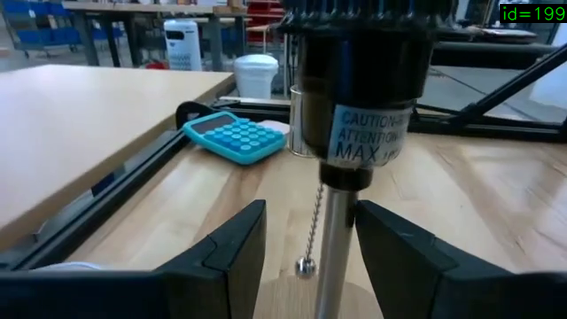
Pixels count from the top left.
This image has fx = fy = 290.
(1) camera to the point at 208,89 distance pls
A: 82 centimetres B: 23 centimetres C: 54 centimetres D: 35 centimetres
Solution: A
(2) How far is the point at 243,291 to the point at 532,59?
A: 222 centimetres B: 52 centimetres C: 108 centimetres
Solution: C
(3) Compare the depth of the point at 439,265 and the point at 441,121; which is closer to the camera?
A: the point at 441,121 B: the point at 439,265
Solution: B
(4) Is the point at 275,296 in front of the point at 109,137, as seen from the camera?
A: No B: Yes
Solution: B
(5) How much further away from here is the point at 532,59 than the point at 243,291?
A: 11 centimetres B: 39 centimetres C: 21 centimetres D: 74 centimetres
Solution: D
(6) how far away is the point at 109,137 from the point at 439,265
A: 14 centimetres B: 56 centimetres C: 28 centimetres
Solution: B
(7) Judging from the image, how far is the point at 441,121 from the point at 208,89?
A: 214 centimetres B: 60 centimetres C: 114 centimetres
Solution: B
